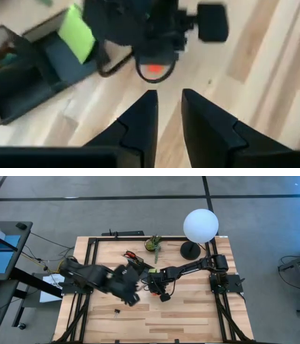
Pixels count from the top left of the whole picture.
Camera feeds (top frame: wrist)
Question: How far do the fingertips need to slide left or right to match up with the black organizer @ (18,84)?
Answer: Left: 8.8 in.

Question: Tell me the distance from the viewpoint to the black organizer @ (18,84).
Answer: 15.8 in.

